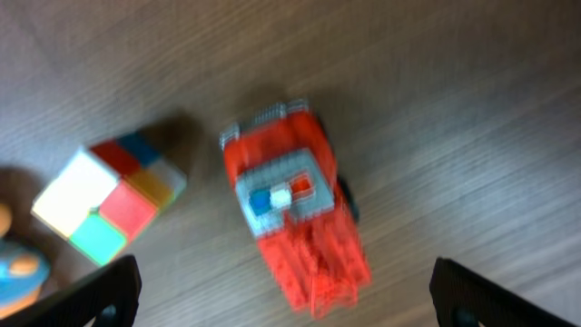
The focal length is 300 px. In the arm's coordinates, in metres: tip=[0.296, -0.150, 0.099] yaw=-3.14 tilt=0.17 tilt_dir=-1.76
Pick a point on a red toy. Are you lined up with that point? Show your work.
Red toy: at (281, 163)
Spot straight below the gripper: (284, 203)
Offset right in the image: about -0.002 m
Offset up in the image: about 0.018 m
Image right, in the arm's axes = (cos(yaw), sin(yaw)) = (cos(-3.14), sin(-3.14)) = (-1.000, -0.002)
Image up, in the arm's axes = (-sin(yaw), cos(yaw)) = (0.002, -1.000)
Move = offset right * image right + offset up * image up = -0.002 * (-1.000, -0.002) + 0.018 * (0.002, -1.000) = (0.002, -0.018) m
Goal = tip + move = (0.296, -0.150) + (0.002, -0.018) = (0.298, -0.168) m
Distance to move = sqrt(0.002^2 + (-0.018)^2) = 0.018 m
Lined up (within 0.02 m)? 0.018 < 0.02, so yes
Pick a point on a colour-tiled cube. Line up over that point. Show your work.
Colour-tiled cube: at (118, 183)
Spot straight below the gripper: (284, 203)
Offset right in the image: about -0.084 m
Offset up in the image: about 0.009 m
Image right, in the arm's axes = (cos(yaw), sin(yaw)) = (cos(-3.14), sin(-3.14)) = (-1.000, -0.002)
Image up, in the arm's axes = (-sin(yaw), cos(yaw)) = (0.002, -1.000)
Move = offset right * image right + offset up * image up = -0.084 * (-1.000, -0.002) + 0.009 * (0.002, -1.000) = (0.084, -0.009) m
Goal = tip + move = (0.296, -0.150) + (0.084, -0.009) = (0.380, -0.159) m
Distance to move = sqrt(0.084^2 + (-0.009)^2) = 0.084 m
Lined up before moving (within 0.02 m)? 0.084 >= 0.02, so no
